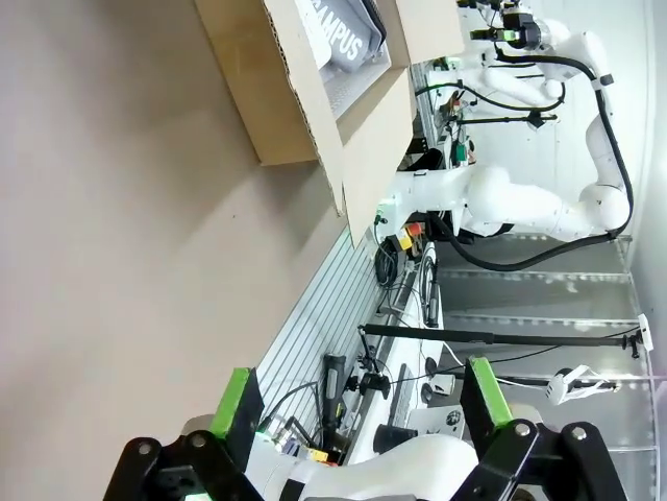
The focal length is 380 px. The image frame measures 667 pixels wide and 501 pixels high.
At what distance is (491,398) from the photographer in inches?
4.27

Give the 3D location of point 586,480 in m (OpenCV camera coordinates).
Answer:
(0.066, 0.056, 0.067)

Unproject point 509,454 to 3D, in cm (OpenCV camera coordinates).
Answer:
(4.7, 5.0, 8.0)

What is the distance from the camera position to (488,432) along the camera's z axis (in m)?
0.103

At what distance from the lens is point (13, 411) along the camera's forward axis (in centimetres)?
18.4

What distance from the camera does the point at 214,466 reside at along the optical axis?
0.086 meters

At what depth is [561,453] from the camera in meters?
0.082

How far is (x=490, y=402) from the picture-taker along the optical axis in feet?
0.352

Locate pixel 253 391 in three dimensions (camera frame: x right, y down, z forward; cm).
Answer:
(-2.7, 5.0, 13.5)

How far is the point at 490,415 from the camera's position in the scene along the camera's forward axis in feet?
0.337

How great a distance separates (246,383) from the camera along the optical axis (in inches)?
5.05

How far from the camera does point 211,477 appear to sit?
0.082m
